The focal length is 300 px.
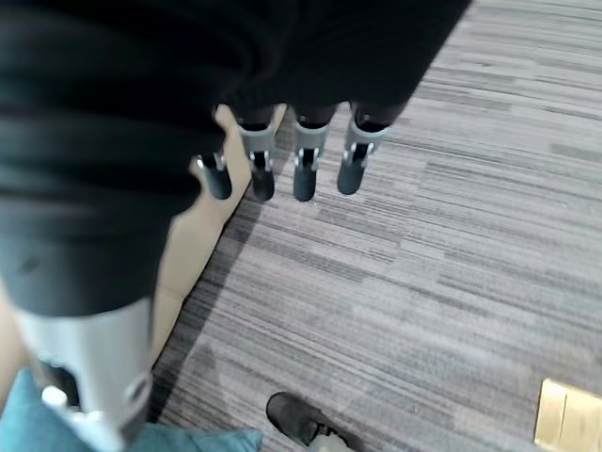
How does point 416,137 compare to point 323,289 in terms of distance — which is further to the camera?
point 416,137

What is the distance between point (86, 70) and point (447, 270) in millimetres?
668

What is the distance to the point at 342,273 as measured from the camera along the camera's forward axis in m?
0.64

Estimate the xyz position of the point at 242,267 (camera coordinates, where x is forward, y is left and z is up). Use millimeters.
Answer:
(687, 103, -64)

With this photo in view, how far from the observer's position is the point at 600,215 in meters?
0.59

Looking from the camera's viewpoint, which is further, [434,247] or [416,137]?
[416,137]

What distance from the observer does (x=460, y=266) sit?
60.2 centimetres

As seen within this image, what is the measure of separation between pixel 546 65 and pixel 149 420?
1.26 meters

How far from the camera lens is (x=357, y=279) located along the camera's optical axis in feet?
2.05

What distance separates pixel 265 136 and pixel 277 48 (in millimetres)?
86

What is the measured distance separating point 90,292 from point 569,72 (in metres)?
1.12

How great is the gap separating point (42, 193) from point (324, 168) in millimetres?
750

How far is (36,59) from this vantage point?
1.63 inches

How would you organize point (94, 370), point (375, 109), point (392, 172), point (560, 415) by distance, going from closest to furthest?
point (94, 370), point (375, 109), point (560, 415), point (392, 172)

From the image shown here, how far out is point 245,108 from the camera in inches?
3.69

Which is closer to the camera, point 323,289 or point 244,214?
point 323,289

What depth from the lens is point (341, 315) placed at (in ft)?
1.97

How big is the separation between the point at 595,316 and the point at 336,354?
0.47 meters

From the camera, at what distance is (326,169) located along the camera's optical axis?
0.76 meters

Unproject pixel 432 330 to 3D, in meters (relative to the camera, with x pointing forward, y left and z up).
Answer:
(0.564, -0.275, -0.170)

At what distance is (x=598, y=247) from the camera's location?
0.57 meters

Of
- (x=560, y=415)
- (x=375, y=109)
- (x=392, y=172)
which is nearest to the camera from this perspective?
(x=375, y=109)

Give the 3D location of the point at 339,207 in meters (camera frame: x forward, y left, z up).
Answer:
(0.707, -0.125, 0.078)
